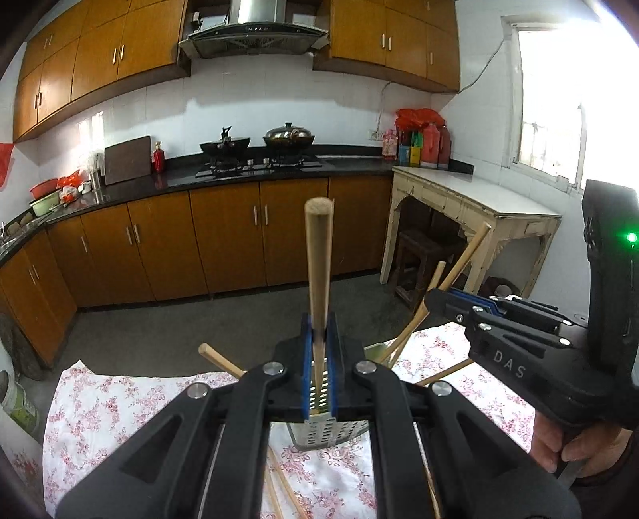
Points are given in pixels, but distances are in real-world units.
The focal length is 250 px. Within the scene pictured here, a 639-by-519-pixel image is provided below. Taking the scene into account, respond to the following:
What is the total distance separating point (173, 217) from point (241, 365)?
84.6cm

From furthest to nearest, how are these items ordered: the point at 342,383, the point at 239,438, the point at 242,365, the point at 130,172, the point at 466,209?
the point at 130,172
the point at 242,365
the point at 466,209
the point at 342,383
the point at 239,438

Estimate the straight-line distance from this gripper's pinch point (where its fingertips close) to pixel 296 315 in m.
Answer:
1.301

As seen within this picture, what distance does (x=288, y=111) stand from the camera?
153.6 cm

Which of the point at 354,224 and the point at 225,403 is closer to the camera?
the point at 225,403

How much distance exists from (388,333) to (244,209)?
3.410 ft

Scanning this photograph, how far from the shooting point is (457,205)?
895 millimetres

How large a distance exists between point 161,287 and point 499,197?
6.425 feet

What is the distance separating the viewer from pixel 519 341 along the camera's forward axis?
8.4 centimetres

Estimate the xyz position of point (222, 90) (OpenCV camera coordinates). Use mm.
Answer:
(-675, -1192, 1313)

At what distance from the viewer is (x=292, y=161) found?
1.392m

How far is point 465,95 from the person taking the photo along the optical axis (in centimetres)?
136.1

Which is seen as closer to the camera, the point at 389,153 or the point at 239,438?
the point at 239,438

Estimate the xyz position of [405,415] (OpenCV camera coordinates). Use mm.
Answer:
(24, 42, 54)

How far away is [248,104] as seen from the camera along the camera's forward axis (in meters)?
1.426

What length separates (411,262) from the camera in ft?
4.777

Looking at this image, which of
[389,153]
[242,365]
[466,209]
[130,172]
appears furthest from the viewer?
[389,153]

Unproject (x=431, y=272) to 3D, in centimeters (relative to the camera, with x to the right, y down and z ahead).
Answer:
(62.1, 6.4, 125.6)

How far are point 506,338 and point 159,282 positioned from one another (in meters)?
1.613

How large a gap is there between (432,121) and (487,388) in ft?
6.251

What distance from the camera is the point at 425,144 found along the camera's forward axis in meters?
1.601

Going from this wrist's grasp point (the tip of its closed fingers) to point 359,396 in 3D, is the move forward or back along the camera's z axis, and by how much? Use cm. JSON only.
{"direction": "back", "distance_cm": 6.2}

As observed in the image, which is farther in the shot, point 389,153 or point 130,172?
point 389,153

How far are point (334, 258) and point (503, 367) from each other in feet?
4.981

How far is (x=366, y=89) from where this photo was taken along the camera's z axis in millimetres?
1584

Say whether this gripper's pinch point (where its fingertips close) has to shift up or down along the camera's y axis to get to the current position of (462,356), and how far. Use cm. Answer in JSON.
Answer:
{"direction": "down", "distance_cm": 16.2}

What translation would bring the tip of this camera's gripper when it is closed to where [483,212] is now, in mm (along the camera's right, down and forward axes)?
(621, -215, 628)
